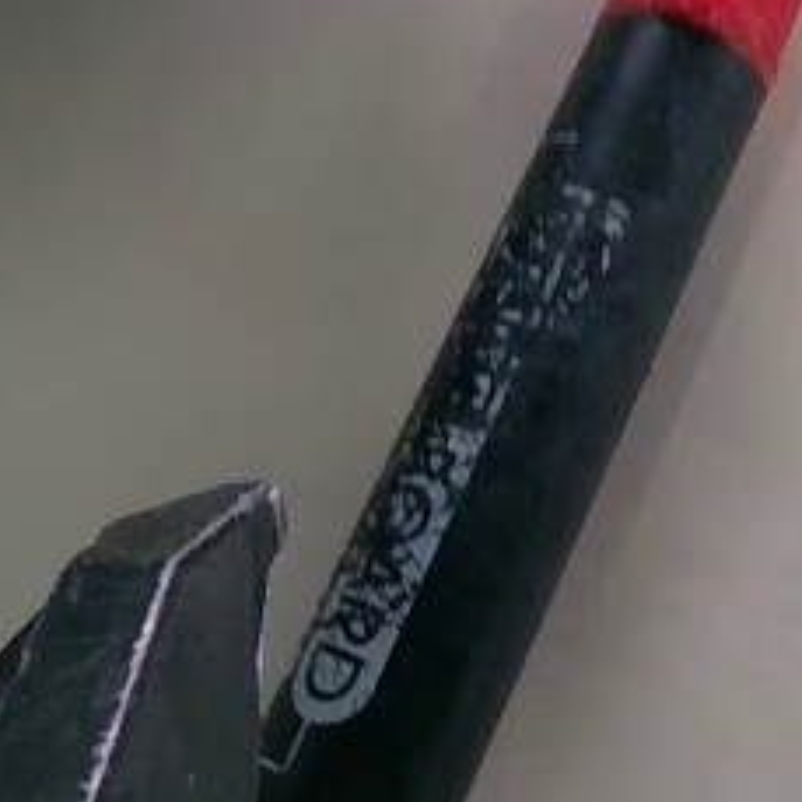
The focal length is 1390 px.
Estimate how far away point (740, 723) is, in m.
0.127
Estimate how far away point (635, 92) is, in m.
0.135
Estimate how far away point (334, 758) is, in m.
0.119
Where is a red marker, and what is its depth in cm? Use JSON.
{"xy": [527, 386], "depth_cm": 12.7}
